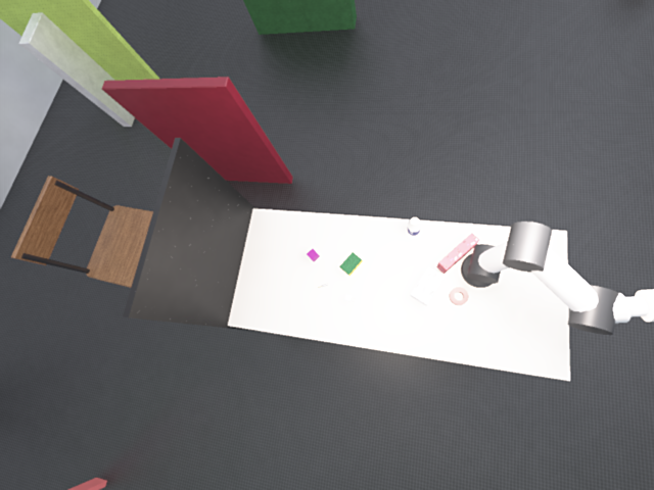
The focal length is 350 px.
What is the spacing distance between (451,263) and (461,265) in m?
0.085

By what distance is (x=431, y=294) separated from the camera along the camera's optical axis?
1.284 metres

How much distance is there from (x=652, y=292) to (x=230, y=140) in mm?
1865

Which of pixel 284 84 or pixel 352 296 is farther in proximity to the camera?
pixel 284 84

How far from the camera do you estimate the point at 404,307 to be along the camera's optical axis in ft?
4.436

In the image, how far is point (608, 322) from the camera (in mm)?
921

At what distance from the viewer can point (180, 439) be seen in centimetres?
204.6

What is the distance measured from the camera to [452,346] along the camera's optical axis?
4.196 feet

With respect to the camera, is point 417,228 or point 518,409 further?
point 518,409

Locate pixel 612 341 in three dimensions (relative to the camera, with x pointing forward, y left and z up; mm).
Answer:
(1739, -1439, -486)

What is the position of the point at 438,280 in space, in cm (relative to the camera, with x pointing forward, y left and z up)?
(129.2, -41.9, -13.2)

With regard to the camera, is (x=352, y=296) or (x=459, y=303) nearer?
(x=459, y=303)

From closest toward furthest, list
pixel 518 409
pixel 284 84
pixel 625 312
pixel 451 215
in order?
pixel 625 312 < pixel 518 409 < pixel 451 215 < pixel 284 84

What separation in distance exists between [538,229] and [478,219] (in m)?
1.179

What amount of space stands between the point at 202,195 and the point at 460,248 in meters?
0.956

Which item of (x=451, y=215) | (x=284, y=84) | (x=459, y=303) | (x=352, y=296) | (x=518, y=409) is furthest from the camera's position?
(x=284, y=84)

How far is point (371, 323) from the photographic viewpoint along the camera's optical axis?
136.2 centimetres

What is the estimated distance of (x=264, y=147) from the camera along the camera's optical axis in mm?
1940

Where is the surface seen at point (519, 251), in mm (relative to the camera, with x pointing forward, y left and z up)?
(918, -512, -18)

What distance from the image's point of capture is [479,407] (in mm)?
1778

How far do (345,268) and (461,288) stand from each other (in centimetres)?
44.9

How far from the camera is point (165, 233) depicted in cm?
105.4

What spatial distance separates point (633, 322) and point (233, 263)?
6.526 feet
